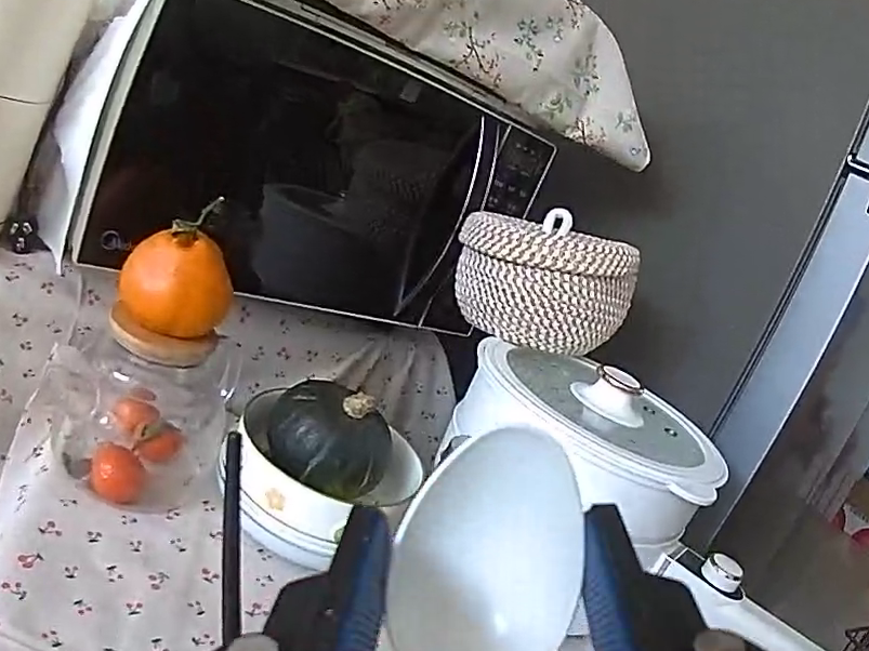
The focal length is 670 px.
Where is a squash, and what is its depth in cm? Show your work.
Location: (327, 435)
Endpoints: (268, 415), (389, 461)
Apparent span = sqrt((389 - 268)^2 + (461 - 415)^2) = 129 px
Physical span: about 9.7 cm
Distance = focal length * physical span / apparent span = 670 * 9.7 / 129 = 50.4 cm
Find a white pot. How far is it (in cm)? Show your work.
Location: (640, 454)
Endpoints: (475, 378), (701, 508)
Apparent span = sqrt((701 - 475)^2 + (508 - 378)^2) = 261 px
Physical span: about 19.5 cm
Distance = focal length * physical span / apparent span = 670 * 19.5 / 261 = 50.1 cm
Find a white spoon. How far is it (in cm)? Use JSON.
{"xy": [484, 586], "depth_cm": 12.3}
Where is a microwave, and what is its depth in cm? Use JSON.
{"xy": [345, 153], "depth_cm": 56.3}
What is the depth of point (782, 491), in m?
0.830
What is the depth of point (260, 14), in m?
0.446
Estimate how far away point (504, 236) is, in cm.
54.8
